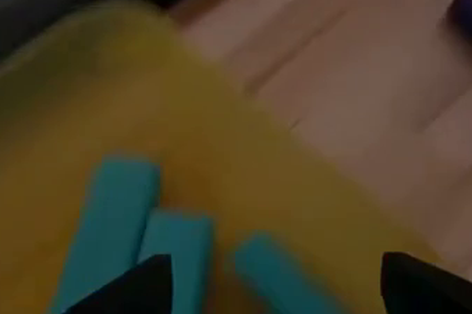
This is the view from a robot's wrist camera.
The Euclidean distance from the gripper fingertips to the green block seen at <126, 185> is 7.7 centimeters.
